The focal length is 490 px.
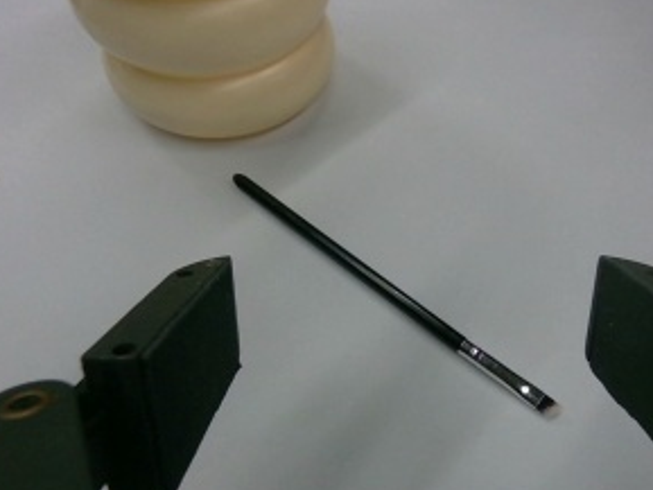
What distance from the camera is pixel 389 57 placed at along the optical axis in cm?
25.1

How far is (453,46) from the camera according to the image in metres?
0.26

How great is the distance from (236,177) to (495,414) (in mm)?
135

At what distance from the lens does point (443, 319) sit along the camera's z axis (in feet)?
0.56

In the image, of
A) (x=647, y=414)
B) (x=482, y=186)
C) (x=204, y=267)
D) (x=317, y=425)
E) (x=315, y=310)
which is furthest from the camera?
(x=482, y=186)

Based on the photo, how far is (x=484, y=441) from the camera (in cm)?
14.6

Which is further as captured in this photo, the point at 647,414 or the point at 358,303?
the point at 358,303

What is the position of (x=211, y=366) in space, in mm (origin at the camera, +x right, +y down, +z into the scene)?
(-20, 22, 90)

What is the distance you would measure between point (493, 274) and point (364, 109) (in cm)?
10.1

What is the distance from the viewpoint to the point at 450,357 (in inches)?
6.35

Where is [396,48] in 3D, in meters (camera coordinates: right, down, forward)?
(0.037, -0.103, 0.255)

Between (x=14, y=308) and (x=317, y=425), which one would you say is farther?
(x=14, y=308)

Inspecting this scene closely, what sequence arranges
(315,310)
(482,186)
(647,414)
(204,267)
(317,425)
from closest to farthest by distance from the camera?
(647,414), (204,267), (317,425), (315,310), (482,186)

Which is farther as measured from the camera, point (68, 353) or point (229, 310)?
point (68, 353)

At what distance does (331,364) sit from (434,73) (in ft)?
0.52

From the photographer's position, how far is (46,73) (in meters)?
0.26

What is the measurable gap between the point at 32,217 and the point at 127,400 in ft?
0.53

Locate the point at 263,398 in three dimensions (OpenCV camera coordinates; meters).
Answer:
(-0.020, 0.049, 0.158)

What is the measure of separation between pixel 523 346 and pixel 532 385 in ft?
0.05

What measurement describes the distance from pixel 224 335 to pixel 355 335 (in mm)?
78

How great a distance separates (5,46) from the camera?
26.9cm

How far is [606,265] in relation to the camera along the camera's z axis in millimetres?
89

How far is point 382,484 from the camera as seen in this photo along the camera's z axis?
14.1 cm
